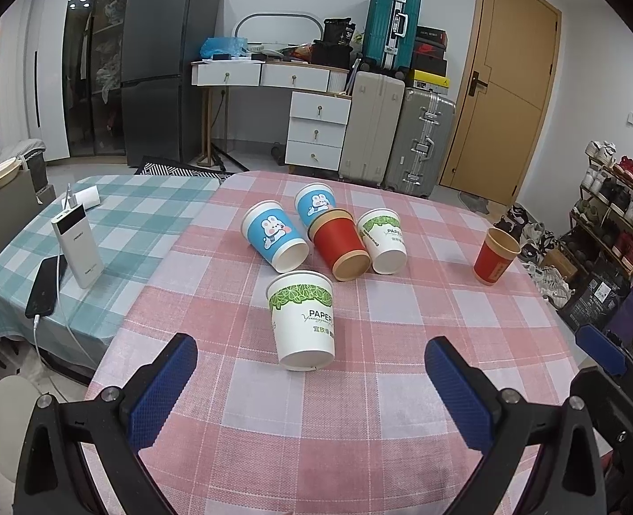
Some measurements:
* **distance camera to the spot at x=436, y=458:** 7.8 in
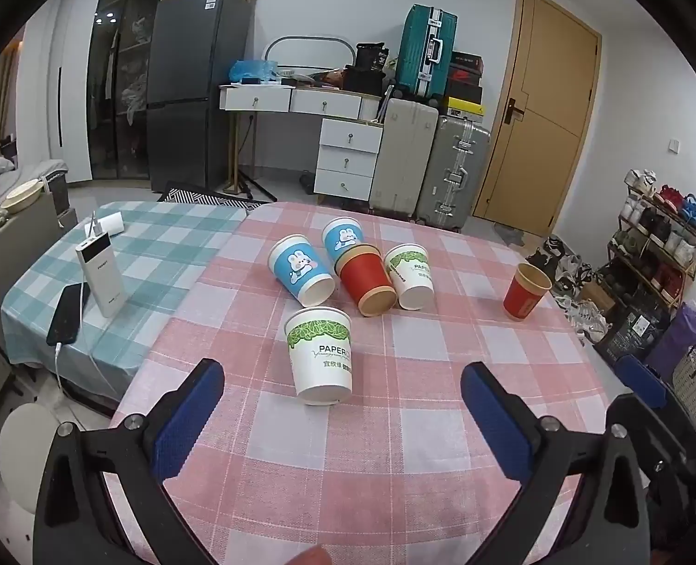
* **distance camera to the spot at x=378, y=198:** 69.4 in
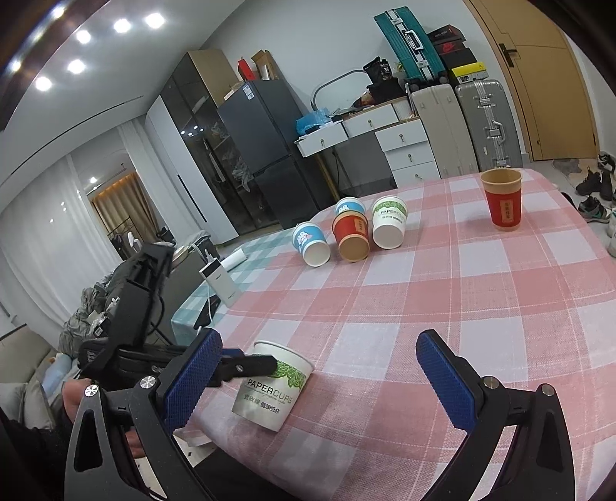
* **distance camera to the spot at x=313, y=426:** 7.9 in
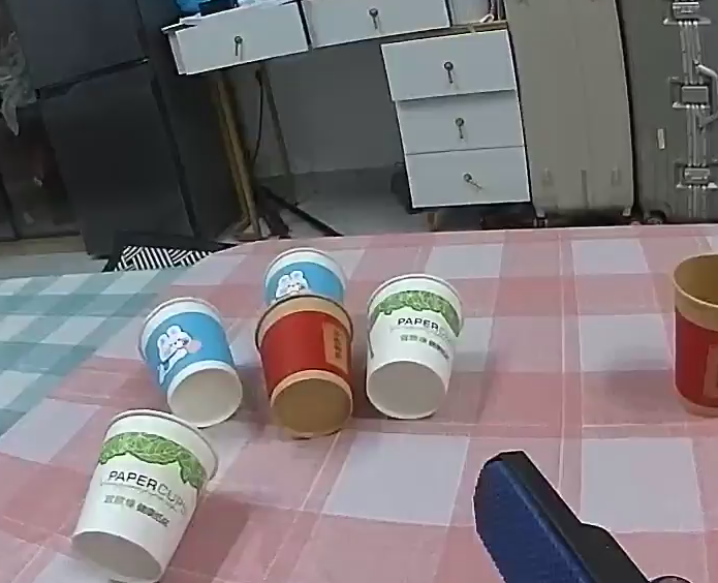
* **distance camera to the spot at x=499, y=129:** 67.4 in
